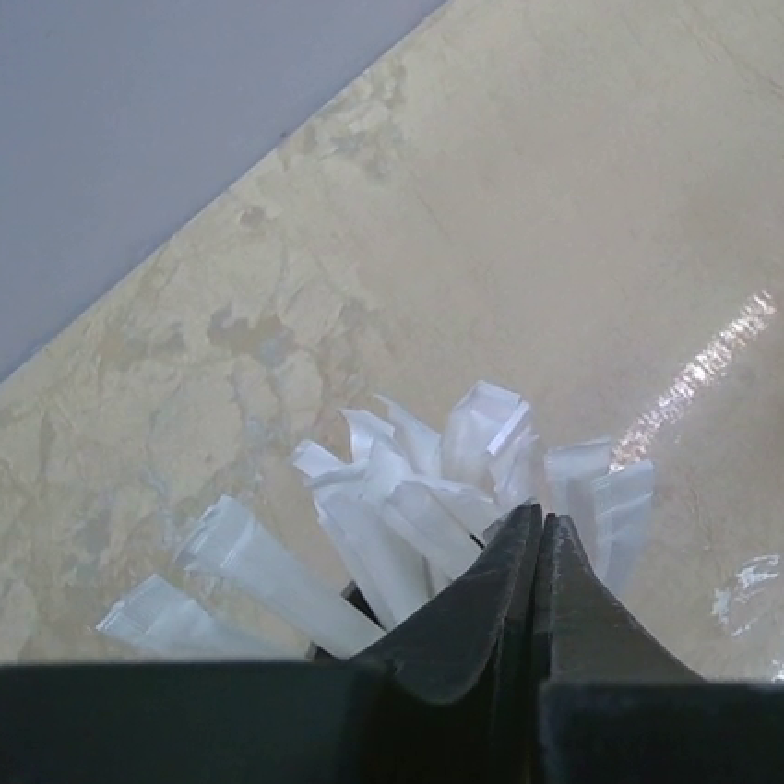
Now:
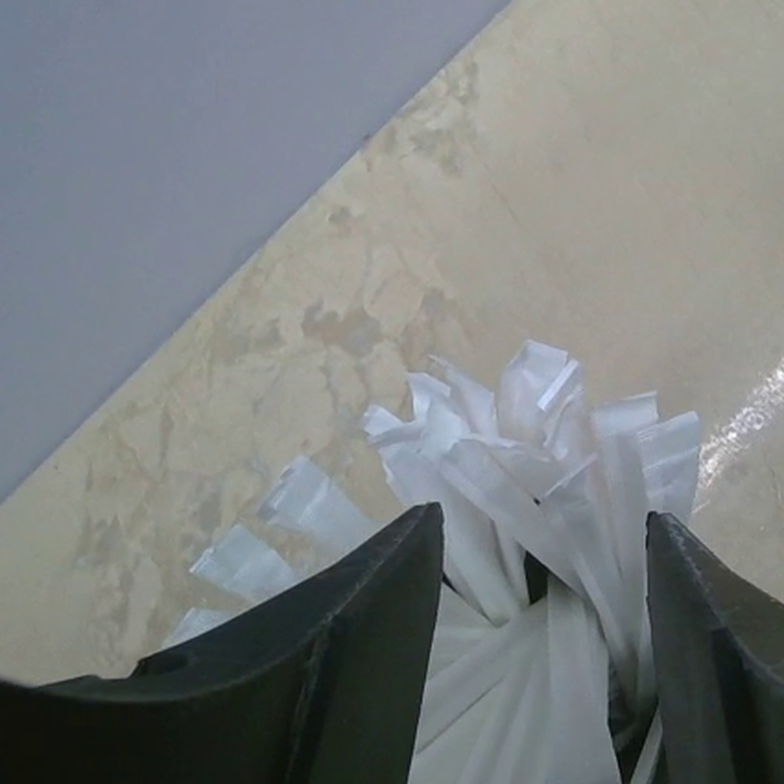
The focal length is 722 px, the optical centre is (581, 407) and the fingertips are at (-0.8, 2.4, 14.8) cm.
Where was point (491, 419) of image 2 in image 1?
[435, 459]
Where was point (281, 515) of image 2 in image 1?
[201, 561]
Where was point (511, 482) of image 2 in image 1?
[452, 523]
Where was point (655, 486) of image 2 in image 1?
[606, 532]
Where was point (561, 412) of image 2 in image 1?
[513, 456]
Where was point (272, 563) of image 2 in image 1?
[190, 614]
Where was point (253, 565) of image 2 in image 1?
[169, 617]
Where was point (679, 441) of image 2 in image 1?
[633, 488]
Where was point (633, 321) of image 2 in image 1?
[560, 340]
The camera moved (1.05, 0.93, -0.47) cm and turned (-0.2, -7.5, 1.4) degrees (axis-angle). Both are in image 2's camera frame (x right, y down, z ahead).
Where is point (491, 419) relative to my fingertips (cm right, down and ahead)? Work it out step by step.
In image 1: (435, 459)
Lens distortion: small
Corrected for the turn = (435, 459) rotated by (0.2, 7.5, -1.4) degrees = (533, 458)
Parallax in x = 533 - 491 = 42 px
Pixels from centre = 533 - 581 = -48 px
Depth = (focal length * move right - pixels from centre * move ahead) / parallax = (722 * 1.05 - (-48) * (-0.47)) / 42 = (758.1 - 22.56) / 42 = 735.54 / 42 = 17.5 cm
Right of the camera = (x - centre x) * depth / focal length = (491 - 581) * 17.5 / 722 = -2.2 cm
Down from the camera = (y - centre y) * depth / focal length = (419 - 407) * 17.5 / 722 = 0.3 cm
From the fingertips = (right, down, depth) - fingertips = (-2.2, 0.3, 17.5) - (-0.8, 2.4, 14.8) = (-1.4, -2.1, 2.7) cm
Is that point where the fingertips would close? no
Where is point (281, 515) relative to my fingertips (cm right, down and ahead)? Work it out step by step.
In image 1: (201, 561)
Lens distortion: small
Corrected for the turn = (201, 561) rotated by (0.2, 7.5, -1.4) degrees = (318, 557)
Parallax in y = 557 - 515 = 42 px
Pixels from centre = 557 - 407 = 150 px
Depth = (focal length * move down - pixels from centre * move ahead) / parallax = (722 * 0.93 - 150 * (-0.47)) / 42 = (671.46 - (-70.5)) / 42 = 741.96 / 42 = 17.7 cm
Right of the camera = (x - centre x) * depth / focal length = (281 - 581) * 17.7 / 722 = -7.4 cm
Down from the camera = (y - centre y) * depth / focal length = (515 - 407) * 17.7 / 722 = 2.6 cm
From the fingertips = (right, down, depth) - fingertips = (-7.4, 2.6, 17.7) - (-0.8, 2.4, 14.8) = (-6.6, 0.2, 2.9) cm
Is that point where the fingertips would close? no
